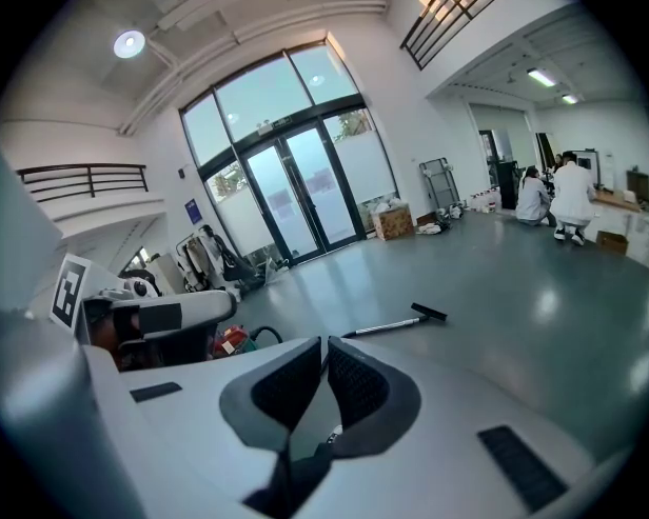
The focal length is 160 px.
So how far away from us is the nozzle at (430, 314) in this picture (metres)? 0.949m
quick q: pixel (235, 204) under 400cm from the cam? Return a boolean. true
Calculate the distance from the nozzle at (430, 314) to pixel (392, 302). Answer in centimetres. 37.5cm
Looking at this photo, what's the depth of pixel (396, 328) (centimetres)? 102.9cm
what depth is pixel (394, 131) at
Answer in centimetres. 217.3cm
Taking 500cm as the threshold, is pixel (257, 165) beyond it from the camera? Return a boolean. false
